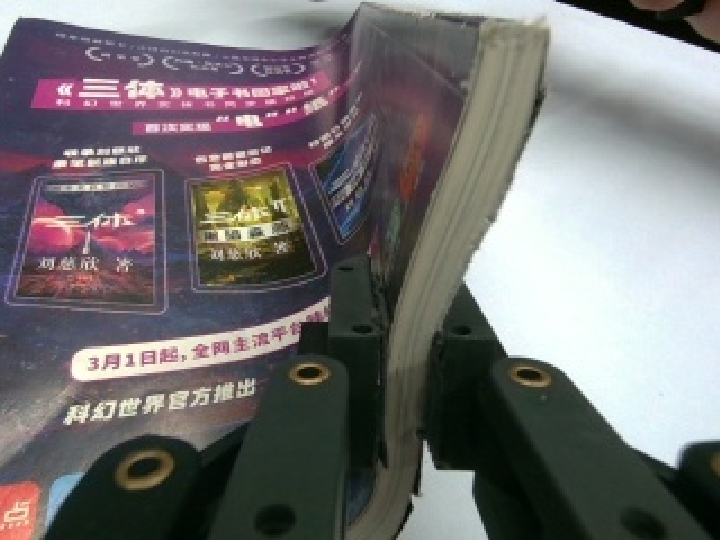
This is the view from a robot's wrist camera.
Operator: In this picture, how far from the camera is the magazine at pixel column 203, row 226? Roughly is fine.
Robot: 17 cm.
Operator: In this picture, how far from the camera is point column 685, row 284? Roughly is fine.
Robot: 20 cm.
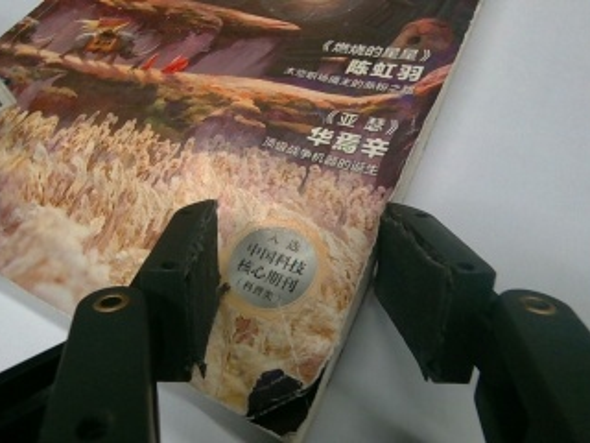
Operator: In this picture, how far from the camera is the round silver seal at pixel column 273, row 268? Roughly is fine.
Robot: 9 cm.
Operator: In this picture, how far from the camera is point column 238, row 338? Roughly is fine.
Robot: 9 cm.
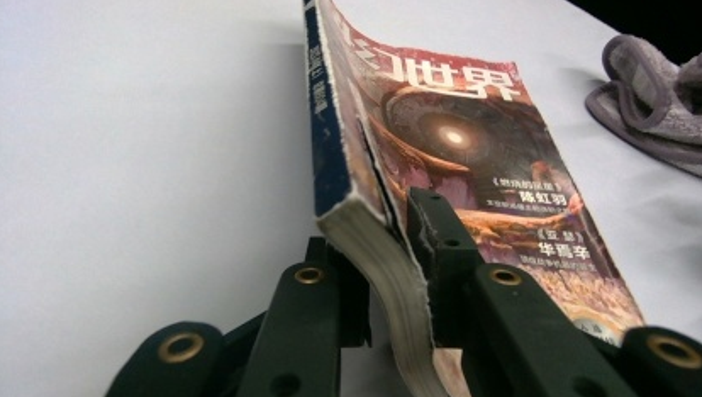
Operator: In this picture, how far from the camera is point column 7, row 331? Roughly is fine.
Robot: 11 cm.
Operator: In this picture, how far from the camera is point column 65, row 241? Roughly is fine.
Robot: 13 cm.
